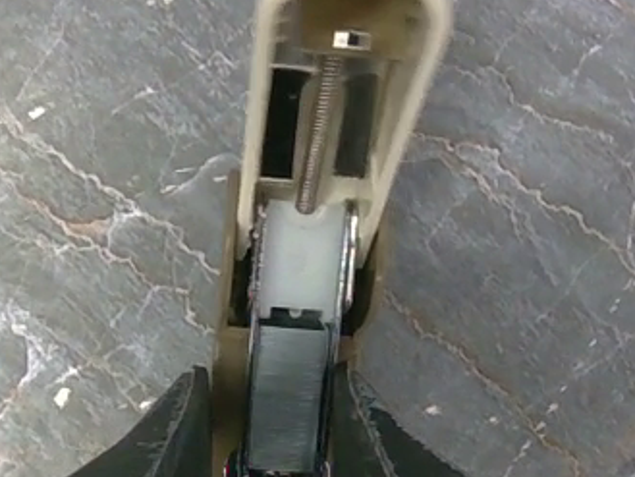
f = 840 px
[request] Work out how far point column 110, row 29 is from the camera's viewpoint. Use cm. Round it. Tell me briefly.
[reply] It's 16 centimeters away.
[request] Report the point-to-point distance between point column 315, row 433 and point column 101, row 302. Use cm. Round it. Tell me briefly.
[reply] Approximately 5 centimeters.
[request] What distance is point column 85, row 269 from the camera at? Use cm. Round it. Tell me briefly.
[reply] Somewhere near 16 centimeters.
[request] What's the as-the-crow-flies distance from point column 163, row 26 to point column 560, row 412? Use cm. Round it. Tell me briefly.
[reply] Looks like 11 centimeters.
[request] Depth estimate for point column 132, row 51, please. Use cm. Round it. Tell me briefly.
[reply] I'd say 16 centimeters.
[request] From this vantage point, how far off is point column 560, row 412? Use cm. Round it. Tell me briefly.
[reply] About 17 centimeters from the camera.
